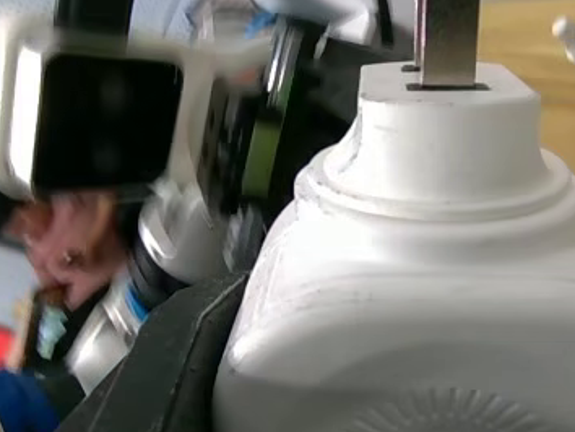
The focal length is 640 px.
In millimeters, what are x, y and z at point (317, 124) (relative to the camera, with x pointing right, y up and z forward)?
(9, 28, 192)

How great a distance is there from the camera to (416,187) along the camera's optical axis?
7.1 centimetres

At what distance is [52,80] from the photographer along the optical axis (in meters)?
0.168

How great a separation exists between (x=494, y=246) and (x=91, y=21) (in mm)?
144

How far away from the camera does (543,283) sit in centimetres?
6.6

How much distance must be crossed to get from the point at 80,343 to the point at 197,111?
0.228 m

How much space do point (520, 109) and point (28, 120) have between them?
0.452 feet

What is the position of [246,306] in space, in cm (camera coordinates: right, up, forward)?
(-0.5, -1.1, 8.1)

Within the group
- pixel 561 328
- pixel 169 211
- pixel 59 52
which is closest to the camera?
pixel 561 328

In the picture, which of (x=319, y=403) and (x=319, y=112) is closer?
(x=319, y=403)

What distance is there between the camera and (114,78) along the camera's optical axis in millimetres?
177

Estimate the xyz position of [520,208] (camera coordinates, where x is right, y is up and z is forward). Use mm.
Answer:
(26, 1, 69)

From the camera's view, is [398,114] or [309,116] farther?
[309,116]

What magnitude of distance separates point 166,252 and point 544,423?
260mm

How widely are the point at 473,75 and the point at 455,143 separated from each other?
0.54 inches

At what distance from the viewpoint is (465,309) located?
2.58 inches

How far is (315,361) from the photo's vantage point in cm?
6.9

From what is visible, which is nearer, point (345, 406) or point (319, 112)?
point (345, 406)

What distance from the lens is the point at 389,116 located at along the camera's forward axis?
7.1cm

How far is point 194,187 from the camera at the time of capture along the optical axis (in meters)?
0.199

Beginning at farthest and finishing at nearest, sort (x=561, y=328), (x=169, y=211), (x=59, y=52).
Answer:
(x=169, y=211), (x=59, y=52), (x=561, y=328)

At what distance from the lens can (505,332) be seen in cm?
6.5

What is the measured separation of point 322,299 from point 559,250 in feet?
0.093
